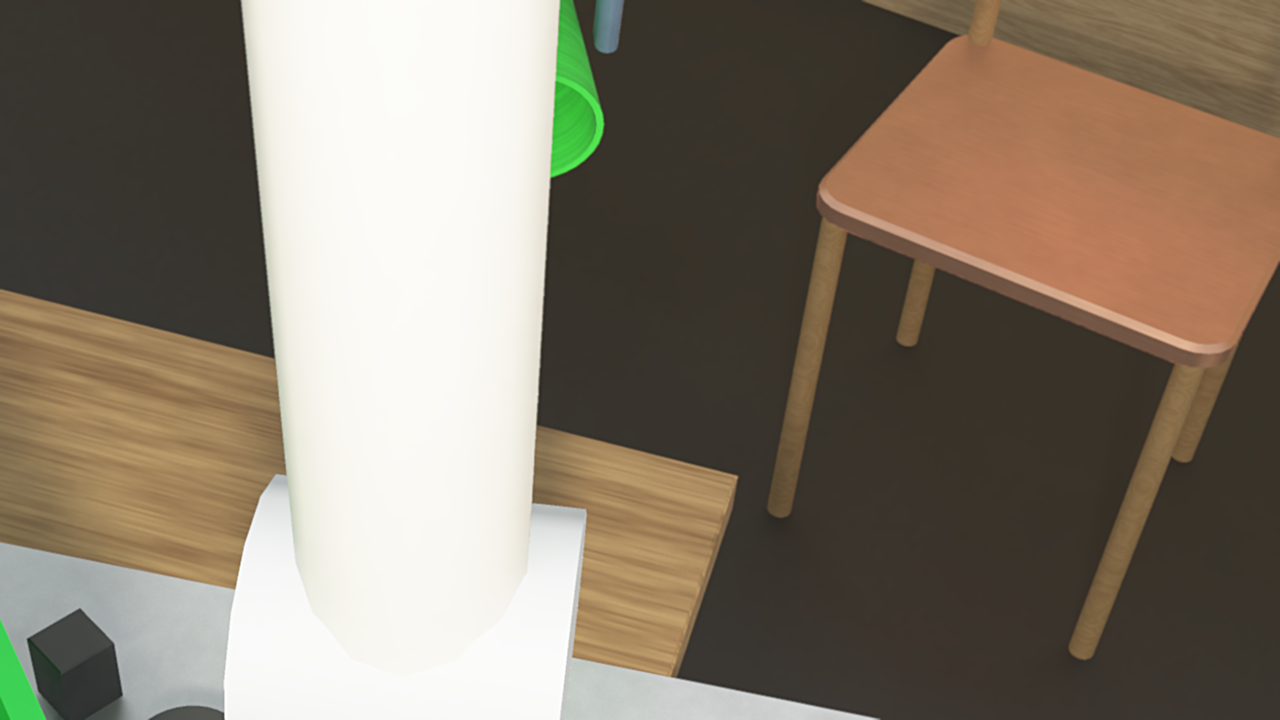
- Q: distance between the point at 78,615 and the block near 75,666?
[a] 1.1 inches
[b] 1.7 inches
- a
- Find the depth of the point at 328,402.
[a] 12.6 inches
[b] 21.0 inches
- b
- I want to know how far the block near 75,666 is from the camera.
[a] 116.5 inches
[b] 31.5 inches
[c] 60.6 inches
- b
